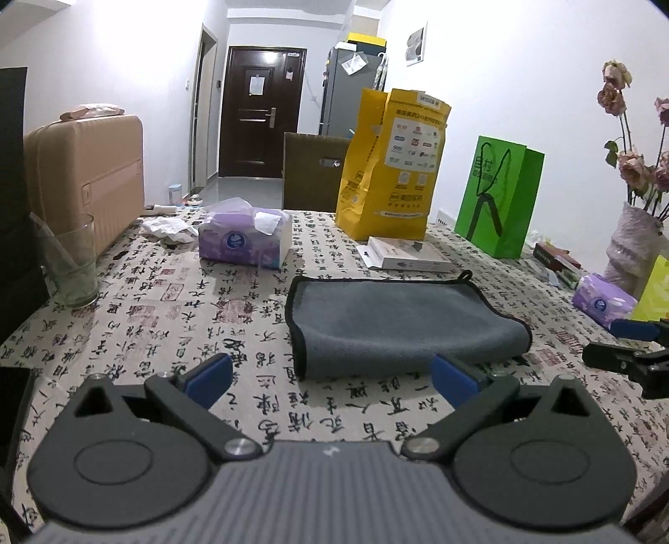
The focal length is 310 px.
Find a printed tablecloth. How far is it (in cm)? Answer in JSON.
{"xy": [167, 317], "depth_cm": 32.6}
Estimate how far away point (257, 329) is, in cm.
33.5
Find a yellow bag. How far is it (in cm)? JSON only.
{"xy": [393, 167], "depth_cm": 53.3}
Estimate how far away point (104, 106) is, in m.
0.372
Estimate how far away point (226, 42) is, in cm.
340.7
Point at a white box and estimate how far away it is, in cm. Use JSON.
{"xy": [407, 257], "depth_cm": 51.0}
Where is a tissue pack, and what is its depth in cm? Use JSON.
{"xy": [245, 242], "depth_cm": 44.1}
